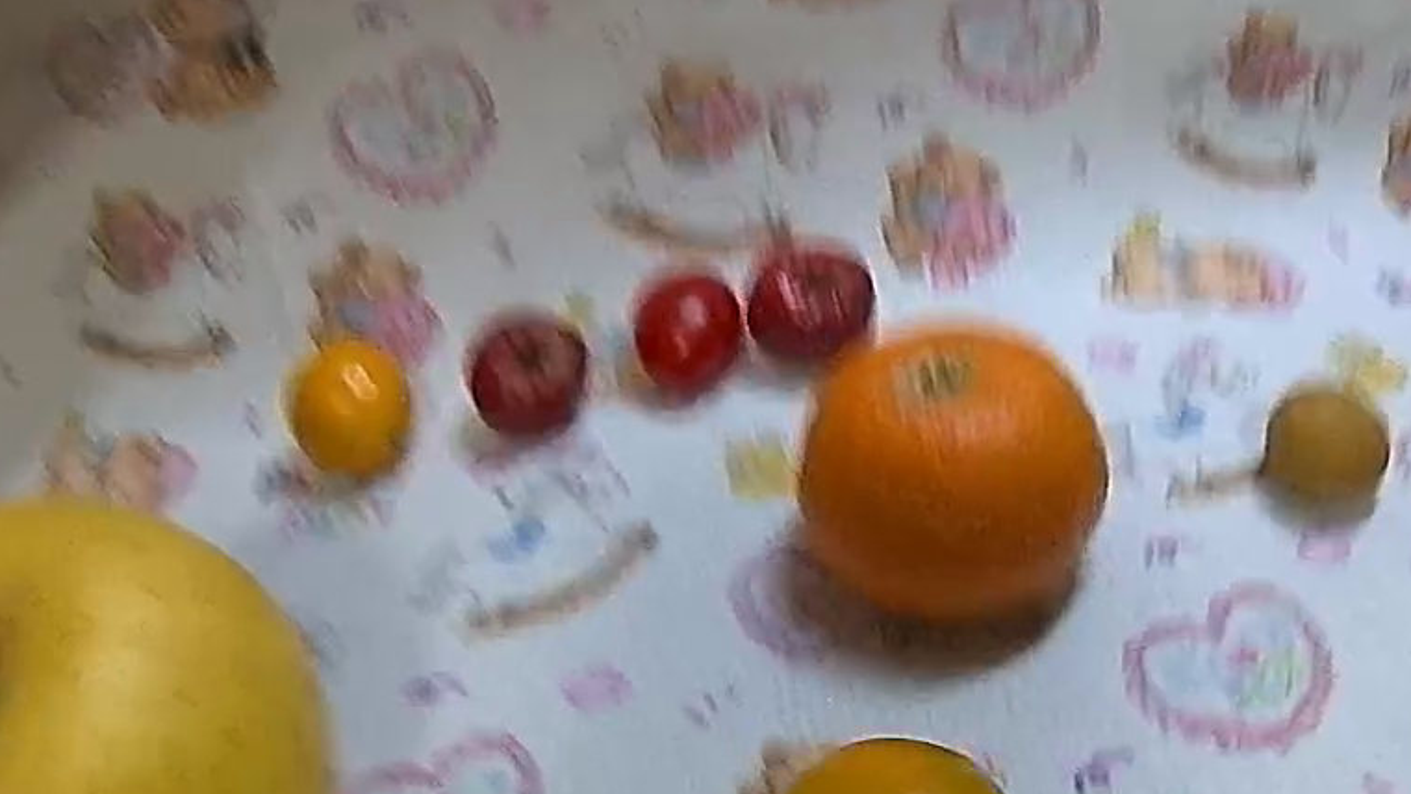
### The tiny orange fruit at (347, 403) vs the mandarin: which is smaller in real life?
the tiny orange fruit

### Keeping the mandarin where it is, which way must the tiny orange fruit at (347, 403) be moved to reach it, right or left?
right

